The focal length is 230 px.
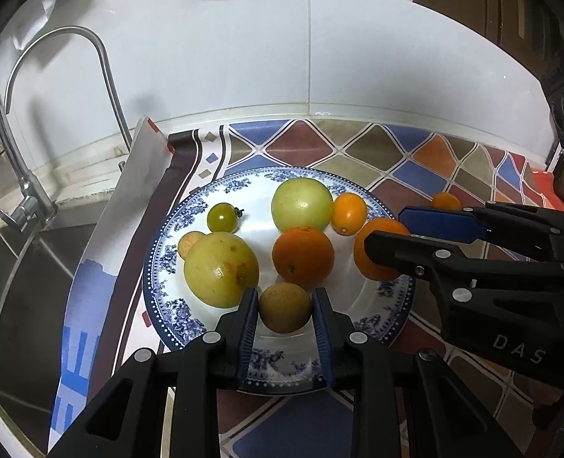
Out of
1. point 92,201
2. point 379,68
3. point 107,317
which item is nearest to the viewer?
point 107,317

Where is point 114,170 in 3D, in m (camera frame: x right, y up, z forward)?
(-0.286, 0.103, 0.313)

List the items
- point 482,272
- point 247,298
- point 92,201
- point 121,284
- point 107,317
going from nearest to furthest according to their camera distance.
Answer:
point 482,272 → point 247,298 → point 107,317 → point 121,284 → point 92,201

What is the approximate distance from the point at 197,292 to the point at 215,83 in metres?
0.272

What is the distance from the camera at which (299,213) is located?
16.9cm

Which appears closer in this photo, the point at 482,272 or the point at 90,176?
the point at 482,272

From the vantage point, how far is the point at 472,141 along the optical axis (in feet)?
0.946

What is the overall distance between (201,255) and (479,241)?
0.274 m

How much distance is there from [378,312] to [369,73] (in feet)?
0.993

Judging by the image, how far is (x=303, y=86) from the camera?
27.3 cm

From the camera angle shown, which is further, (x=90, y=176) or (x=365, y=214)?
(x=90, y=176)

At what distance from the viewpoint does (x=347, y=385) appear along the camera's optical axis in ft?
0.211

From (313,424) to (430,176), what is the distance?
1.043ft

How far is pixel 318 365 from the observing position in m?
0.117

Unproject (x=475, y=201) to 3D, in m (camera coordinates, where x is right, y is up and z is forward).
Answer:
(0.266, 0.040, 0.238)

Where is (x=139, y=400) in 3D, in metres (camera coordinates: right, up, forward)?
(-0.041, -0.048, 0.043)

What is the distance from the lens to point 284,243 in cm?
14.8

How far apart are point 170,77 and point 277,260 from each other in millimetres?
291

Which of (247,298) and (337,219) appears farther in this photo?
(337,219)

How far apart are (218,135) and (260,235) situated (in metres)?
0.170

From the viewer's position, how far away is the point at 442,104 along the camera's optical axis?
10.85 inches

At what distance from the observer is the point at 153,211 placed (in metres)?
0.236

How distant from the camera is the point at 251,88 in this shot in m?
0.273
